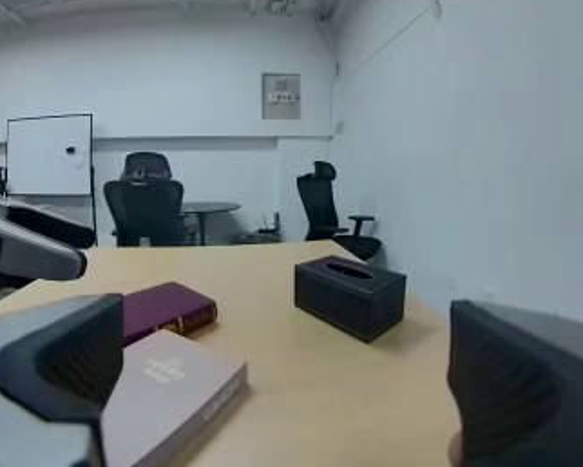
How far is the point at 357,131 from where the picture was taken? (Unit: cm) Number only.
250.5
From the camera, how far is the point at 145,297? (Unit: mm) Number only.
526
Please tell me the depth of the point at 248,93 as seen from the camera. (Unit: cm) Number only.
269.7
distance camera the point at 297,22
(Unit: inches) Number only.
101.8
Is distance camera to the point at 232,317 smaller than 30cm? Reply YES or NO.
NO
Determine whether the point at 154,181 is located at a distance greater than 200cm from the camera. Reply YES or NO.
NO
